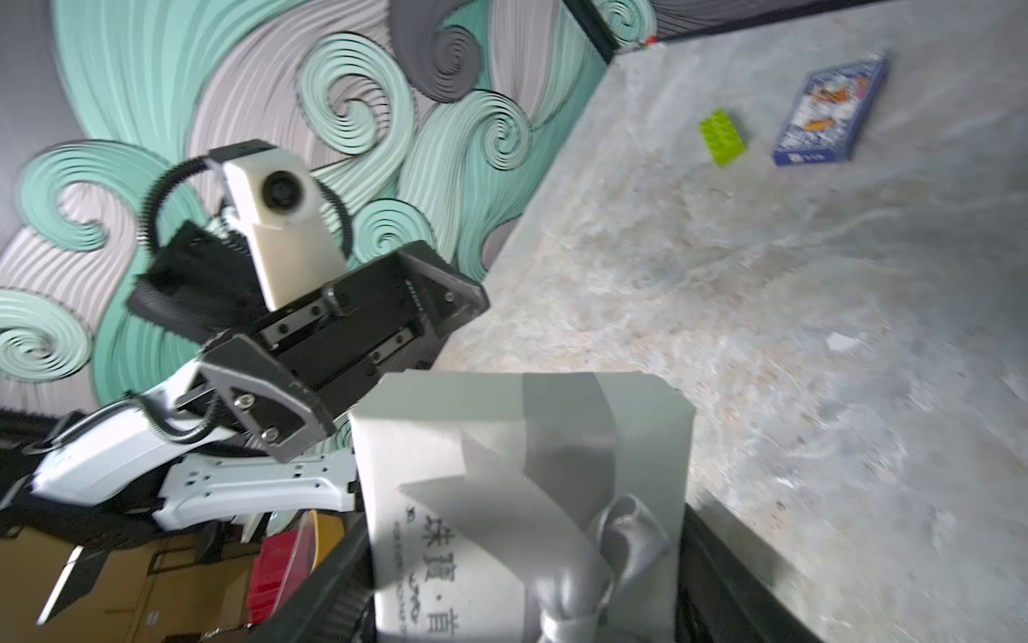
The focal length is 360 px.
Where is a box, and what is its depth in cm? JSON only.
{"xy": [840, 90], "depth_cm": 34.6}
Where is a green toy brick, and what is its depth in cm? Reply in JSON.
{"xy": [719, 132], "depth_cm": 43.2}
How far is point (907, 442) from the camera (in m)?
0.242
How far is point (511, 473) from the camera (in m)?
0.074
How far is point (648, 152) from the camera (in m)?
0.530
